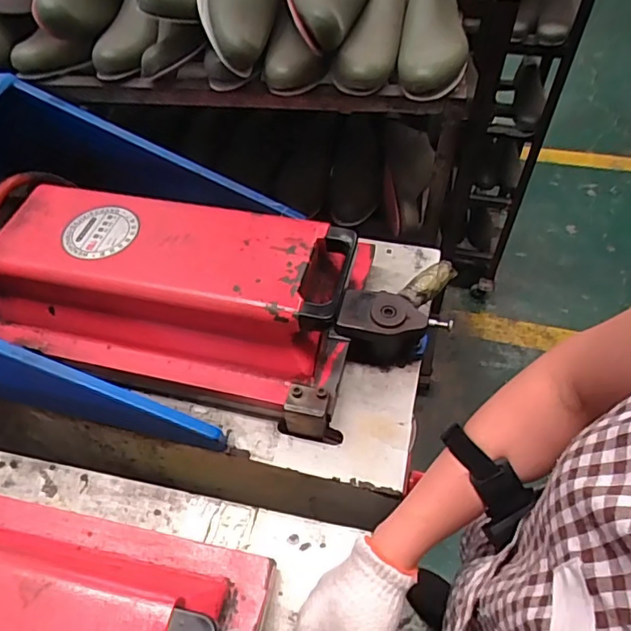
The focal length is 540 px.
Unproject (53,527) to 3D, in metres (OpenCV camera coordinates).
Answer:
(-0.272, 0.220, 0.543)

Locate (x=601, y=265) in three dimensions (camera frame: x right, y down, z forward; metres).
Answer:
(1.050, -0.182, 2.004)

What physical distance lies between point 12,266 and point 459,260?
1450 mm

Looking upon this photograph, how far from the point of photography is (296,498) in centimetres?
68.4

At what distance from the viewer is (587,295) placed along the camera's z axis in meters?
1.936

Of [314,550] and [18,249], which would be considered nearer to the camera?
[314,550]

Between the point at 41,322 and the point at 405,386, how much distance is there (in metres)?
0.487

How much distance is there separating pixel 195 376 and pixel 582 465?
1.502 feet

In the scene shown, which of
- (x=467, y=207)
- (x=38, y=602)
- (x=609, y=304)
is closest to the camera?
(x=38, y=602)

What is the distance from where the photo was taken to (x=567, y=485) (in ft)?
1.015

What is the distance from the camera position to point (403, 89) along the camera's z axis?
737mm

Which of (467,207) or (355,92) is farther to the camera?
(467,207)

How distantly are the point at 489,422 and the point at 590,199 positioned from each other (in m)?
2.069

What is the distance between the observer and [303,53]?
0.725 m

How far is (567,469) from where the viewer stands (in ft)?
1.046

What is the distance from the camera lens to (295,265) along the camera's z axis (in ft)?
2.097

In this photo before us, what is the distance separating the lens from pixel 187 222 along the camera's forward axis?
0.697 metres

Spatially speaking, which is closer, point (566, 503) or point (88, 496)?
point (566, 503)

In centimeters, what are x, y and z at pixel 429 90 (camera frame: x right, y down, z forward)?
(15.0, -29.5, 72.0)

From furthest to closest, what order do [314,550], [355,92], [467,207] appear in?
[467,207] → [355,92] → [314,550]

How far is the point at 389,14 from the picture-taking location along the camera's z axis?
774 millimetres

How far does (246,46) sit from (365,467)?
1.805ft

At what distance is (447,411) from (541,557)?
4.368 feet
